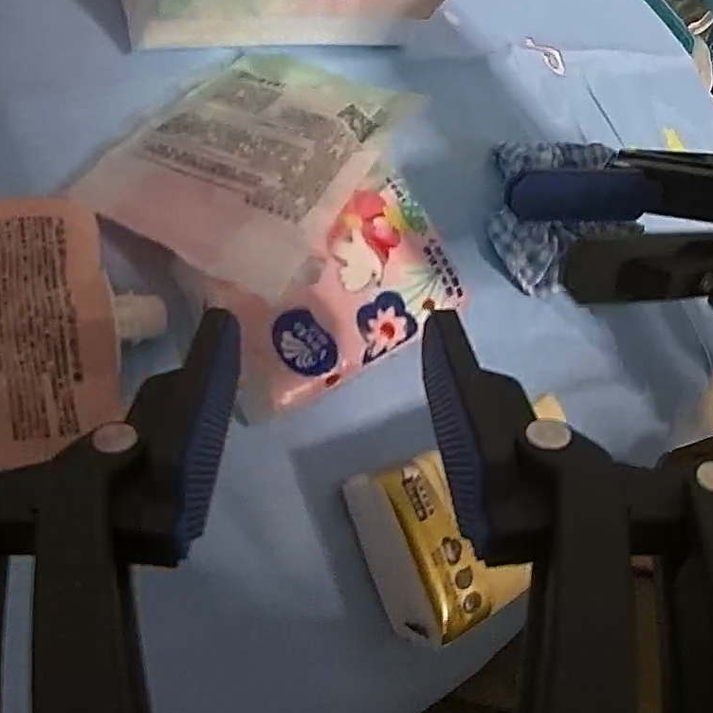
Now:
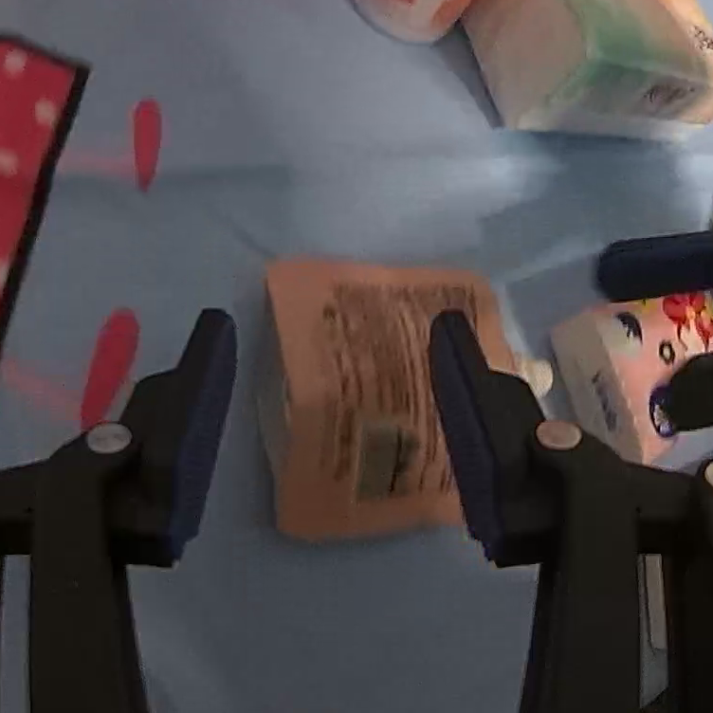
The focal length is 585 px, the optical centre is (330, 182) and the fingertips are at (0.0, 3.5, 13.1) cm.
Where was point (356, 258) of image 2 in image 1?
out of view
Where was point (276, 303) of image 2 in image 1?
out of view
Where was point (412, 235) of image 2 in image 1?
[7, 172]
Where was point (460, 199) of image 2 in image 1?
[68, 130]
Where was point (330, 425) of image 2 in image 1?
out of view
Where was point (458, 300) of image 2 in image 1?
[40, 230]
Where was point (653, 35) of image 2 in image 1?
out of view
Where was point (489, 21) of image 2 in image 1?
out of view
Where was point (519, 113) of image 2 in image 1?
[141, 31]
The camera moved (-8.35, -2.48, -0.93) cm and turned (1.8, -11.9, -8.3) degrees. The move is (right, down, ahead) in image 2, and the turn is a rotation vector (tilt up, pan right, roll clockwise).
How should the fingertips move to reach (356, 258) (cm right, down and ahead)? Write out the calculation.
Same point in image 1: out of view, so can't triangulate
Estimated depth: about 16.3 cm
Right of the camera = (x - centre x) * depth / focal length = (356 - 330) * 16.3 / 585 = 0.7 cm
Down from the camera = (y - centre y) * depth / focal length = (258 - 182) * 16.3 / 585 = 2.1 cm
From the fingertips = (right, down, depth) - fingertips = (0.7, 2.1, 16.3) - (0.0, 3.5, 13.1) = (0.7, -1.4, 3.2) cm
Between the fingers? no
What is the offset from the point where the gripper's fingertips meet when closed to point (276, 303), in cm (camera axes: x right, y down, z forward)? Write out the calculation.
Same point in image 1: out of view, so can't triangulate
Estimated depth: about 13.3 cm
Right of the camera = (x - centre x) * depth / focal length = (276 - 330) * 13.3 / 585 = -1.2 cm
Down from the camera = (y - centre y) * depth / focal length = (303 - 182) * 13.3 / 585 = 2.8 cm
From the fingertips = (right, down, depth) - fingertips = (-1.2, 2.8, 13.3) - (0.0, 3.5, 13.1) = (-1.2, -0.7, 0.2) cm
Between the fingers? yes
